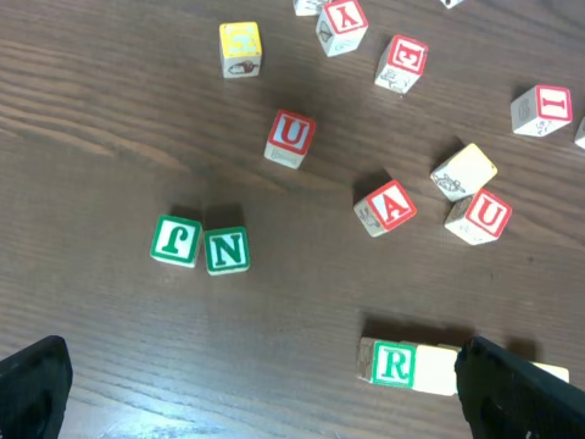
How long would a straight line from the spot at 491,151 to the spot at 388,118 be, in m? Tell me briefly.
Somewhere around 0.095m.

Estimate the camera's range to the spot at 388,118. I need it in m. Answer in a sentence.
The spot at 388,118 sits about 0.347m away.

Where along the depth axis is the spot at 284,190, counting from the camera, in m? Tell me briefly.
0.318m, roughly.

